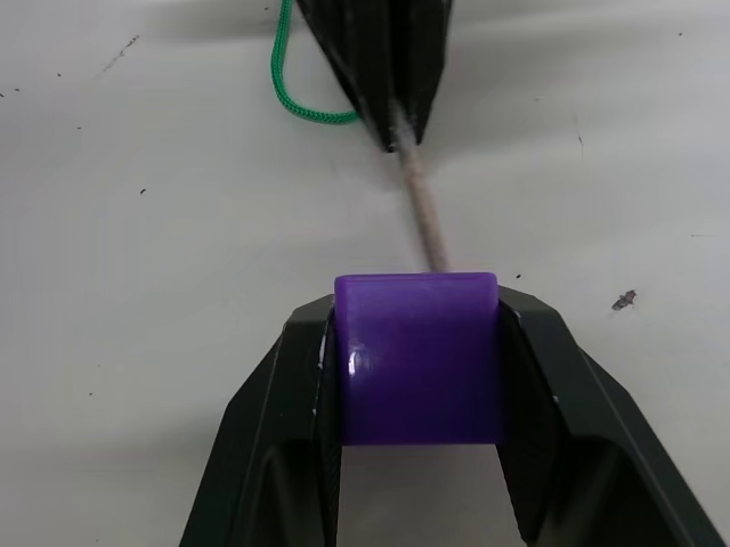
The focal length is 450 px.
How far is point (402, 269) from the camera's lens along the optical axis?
104mm

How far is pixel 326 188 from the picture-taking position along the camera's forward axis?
11.2cm

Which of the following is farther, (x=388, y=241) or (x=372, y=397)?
(x=388, y=241)

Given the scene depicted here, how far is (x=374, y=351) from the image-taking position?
0.077 meters

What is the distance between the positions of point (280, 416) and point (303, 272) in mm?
48

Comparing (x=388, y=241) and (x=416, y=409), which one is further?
(x=388, y=241)

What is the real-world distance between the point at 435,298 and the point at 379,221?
3.6 centimetres

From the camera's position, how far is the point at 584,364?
6.5 cm

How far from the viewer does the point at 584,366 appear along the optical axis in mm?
64

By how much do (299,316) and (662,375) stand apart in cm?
8.1

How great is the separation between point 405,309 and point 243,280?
4.5cm

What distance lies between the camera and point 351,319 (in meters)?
0.078

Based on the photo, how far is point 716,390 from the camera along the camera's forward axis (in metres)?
0.097

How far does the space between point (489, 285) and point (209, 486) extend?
53mm

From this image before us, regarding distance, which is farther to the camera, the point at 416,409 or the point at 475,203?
the point at 475,203

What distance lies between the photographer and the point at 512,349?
7.2 cm

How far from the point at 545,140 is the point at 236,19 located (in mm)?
97

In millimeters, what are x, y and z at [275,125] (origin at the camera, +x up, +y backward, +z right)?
(39, -119, -24)

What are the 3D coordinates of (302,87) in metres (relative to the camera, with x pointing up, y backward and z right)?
(0.050, -0.122, -0.017)

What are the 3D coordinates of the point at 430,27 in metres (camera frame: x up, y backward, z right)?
(0.046, -0.085, 0.012)

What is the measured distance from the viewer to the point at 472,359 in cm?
7.5
